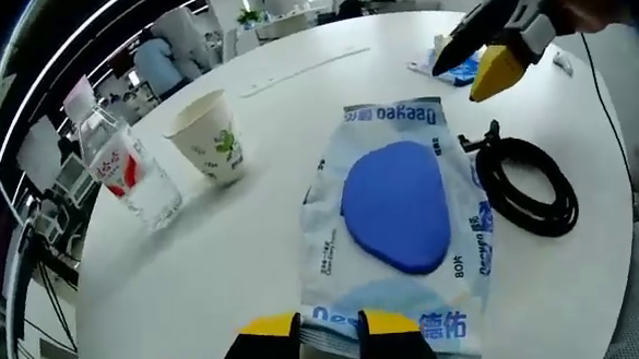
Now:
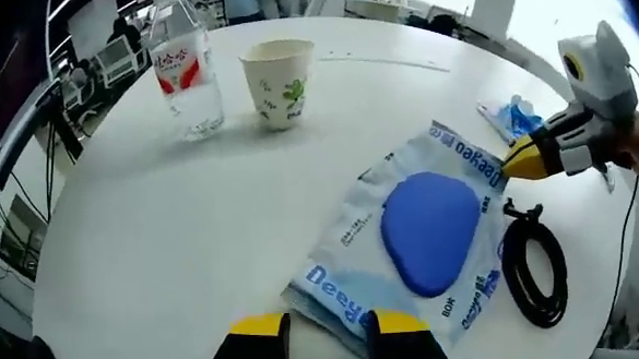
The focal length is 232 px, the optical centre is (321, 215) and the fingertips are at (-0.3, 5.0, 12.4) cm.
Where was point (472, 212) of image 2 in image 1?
[427, 162]
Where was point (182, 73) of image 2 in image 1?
[124, 173]
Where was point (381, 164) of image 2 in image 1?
[318, 176]
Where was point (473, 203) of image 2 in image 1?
[424, 153]
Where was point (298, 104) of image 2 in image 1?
[236, 151]
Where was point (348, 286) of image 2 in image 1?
[353, 308]
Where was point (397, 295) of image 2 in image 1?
[400, 288]
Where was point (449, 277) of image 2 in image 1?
[443, 238]
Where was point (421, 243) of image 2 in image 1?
[395, 226]
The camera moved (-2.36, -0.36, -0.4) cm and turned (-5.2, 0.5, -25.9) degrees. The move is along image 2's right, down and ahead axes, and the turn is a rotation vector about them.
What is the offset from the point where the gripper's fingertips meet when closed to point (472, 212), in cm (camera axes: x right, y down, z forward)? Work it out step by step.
Match in image 1: (427, 162)
Lens distortion: too large to triangulate
Estimated depth ≈ 16.1 cm
Right of the camera ≈ 12.3 cm
Down from the camera ≈ -0.3 cm
From the fingertips = (right, down, depth) - fingertips = (12.3, -0.3, 16.1) - (-0.3, 5.0, 12.4) = (12.6, -5.3, 3.7) cm
If I closed now, would that point be between the fingertips? no
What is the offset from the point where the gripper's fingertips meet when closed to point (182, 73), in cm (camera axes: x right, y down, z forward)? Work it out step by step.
Match in image 1: (124, 173)
Lens distortion: too large to triangulate
Estimated depth ≈ 14.6 cm
Right of the camera ≈ -12.1 cm
Down from the camera ≈ -12.3 cm
From the fingertips = (right, down, depth) - fingertips = (-12.1, -12.3, 14.6) - (-0.3, 5.0, 12.4) = (-11.8, -17.3, 2.2) cm
If I closed now, would that point be between the fingertips? no
